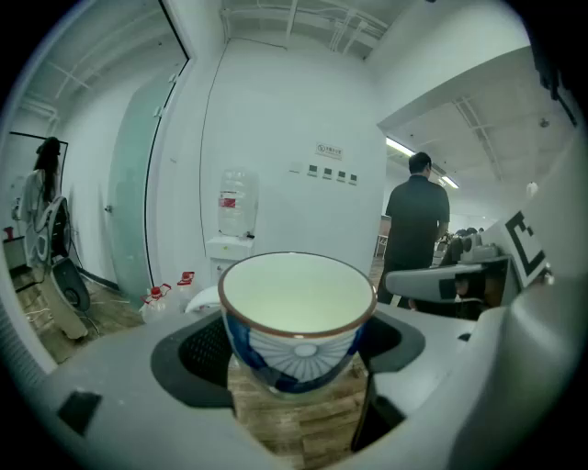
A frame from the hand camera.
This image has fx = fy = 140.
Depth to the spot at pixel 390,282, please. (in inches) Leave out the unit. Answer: 5.4
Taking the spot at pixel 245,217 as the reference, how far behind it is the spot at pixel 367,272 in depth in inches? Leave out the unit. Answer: 20.8
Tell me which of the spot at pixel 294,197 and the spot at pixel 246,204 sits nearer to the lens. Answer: spot at pixel 246,204
